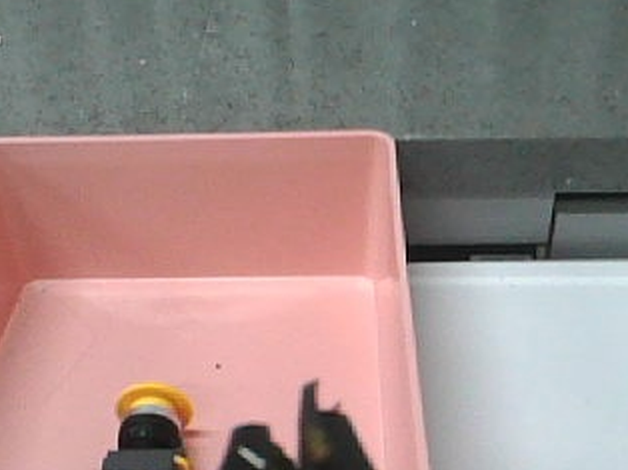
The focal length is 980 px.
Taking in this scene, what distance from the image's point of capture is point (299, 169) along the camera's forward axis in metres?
0.556

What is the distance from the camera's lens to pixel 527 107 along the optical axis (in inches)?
23.37

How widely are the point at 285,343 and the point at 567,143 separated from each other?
0.644 feet

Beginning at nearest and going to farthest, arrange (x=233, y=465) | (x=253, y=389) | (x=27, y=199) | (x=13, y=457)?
(x=233, y=465) → (x=13, y=457) → (x=253, y=389) → (x=27, y=199)

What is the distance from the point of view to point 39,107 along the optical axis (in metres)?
0.609

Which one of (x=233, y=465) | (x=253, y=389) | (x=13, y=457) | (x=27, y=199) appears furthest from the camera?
(x=27, y=199)

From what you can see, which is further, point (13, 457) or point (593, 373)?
point (593, 373)

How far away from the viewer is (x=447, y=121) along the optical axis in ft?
1.910

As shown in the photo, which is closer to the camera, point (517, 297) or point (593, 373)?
point (593, 373)

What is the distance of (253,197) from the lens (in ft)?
1.861

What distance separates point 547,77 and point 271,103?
174 millimetres

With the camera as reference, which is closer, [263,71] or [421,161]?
[421,161]

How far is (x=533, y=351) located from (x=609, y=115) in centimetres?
14.6

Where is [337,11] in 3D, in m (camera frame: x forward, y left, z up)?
(0.721, -0.017, 0.164)

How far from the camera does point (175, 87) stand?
628 mm

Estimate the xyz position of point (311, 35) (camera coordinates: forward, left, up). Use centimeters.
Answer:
(68.6, 0.2, 13.9)

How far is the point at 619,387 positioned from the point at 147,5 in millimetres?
435

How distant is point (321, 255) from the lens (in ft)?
1.946

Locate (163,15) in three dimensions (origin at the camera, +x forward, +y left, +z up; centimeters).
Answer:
(72.3, 11.2, 16.3)

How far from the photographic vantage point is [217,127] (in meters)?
0.583

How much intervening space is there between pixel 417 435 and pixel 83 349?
9.98 inches

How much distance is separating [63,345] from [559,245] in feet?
1.013

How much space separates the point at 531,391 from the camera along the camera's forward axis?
531mm
